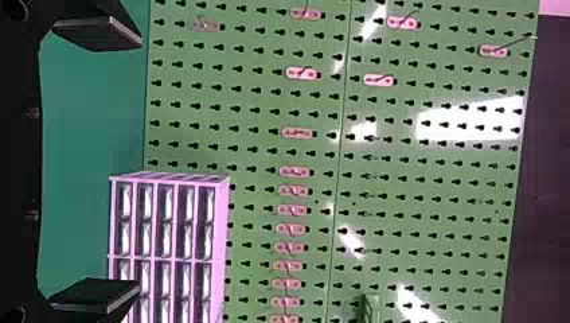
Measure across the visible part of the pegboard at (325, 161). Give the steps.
Physical size ≈ 98.4 cm
Opposite edges: (145, 161), (518, 161)
Size in pixels = 518 - 145 = 373 px
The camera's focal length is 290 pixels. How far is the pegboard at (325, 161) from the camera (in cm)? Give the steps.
Distance = focal length × physical size / size in pixels = 290 × 98.4 / 373 = 76.5 cm
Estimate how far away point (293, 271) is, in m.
0.766
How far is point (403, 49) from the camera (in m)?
0.741
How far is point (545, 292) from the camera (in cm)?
88.2
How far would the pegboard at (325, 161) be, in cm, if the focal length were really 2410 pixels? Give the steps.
Distance = focal length × physical size / size in pixels = 2410 × 98.4 / 373 = 635.8 cm
